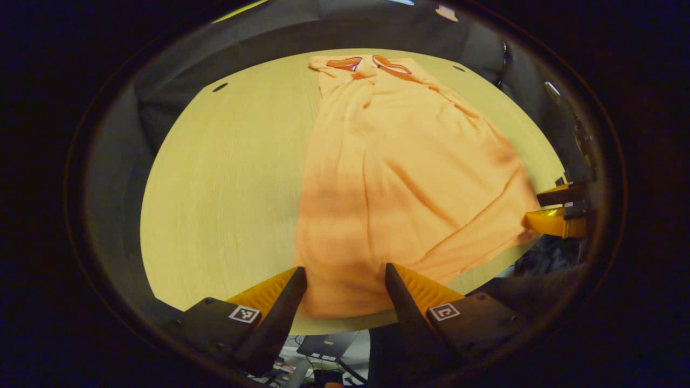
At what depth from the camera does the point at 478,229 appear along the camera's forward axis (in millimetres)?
158

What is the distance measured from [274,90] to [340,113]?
7.84 inches

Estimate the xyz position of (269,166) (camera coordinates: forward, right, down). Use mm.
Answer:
(198, -95, -45)

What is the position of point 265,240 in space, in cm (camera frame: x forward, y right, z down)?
(16.2, -8.3, 5.0)

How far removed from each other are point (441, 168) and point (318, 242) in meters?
0.171

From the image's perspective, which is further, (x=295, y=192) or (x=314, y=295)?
(x=295, y=192)

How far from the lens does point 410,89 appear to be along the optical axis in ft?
0.826

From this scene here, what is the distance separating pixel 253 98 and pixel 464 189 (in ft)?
1.399

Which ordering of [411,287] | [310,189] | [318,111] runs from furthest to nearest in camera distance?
[318,111] > [310,189] > [411,287]

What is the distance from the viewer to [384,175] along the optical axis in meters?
0.180

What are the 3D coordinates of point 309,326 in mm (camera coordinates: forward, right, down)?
(131, -38, 155)

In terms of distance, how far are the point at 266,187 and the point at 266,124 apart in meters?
0.132

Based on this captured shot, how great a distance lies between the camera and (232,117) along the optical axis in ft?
0.819

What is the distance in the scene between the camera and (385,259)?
0.496 feet

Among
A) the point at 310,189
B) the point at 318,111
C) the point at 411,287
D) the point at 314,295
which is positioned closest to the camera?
the point at 411,287

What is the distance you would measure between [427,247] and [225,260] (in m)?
0.223

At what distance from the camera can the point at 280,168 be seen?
195mm

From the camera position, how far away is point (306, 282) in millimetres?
143

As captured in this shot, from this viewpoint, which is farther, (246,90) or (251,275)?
(246,90)

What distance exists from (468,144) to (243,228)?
335mm

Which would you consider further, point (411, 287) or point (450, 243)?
point (450, 243)

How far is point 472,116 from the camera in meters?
0.227

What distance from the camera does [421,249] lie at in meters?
0.153
